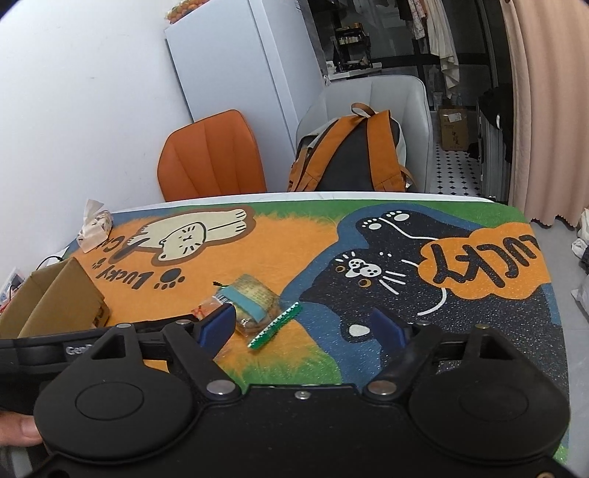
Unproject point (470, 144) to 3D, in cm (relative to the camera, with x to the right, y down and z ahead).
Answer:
(165.7, -96.0, 221.4)

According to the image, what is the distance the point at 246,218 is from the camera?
0.446m

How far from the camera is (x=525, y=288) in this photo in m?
0.189

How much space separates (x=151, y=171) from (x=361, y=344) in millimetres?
1157

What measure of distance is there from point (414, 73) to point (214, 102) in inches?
93.39

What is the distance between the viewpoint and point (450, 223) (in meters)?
0.298

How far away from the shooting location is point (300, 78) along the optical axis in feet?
3.377

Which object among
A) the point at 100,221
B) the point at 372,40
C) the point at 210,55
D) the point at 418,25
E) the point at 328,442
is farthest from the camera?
the point at 372,40

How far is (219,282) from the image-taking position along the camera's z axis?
31.5cm

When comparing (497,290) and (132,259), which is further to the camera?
(132,259)

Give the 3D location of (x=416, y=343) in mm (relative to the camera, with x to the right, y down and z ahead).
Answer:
(36, 32, 77)

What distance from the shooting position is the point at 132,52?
815mm

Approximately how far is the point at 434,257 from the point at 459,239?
45 millimetres

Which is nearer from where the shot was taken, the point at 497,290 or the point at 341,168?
the point at 497,290

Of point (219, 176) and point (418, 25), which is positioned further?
point (418, 25)

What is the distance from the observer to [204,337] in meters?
0.097

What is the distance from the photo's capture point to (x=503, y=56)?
1.576 meters

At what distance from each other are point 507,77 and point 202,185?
274.2cm

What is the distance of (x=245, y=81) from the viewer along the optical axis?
0.966m

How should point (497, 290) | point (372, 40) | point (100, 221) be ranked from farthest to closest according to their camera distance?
point (372, 40), point (100, 221), point (497, 290)

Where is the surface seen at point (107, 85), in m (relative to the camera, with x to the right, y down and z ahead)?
(-0.789, -0.635, 0.765)

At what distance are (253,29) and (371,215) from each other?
955mm

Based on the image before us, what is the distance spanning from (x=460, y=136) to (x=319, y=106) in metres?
2.068
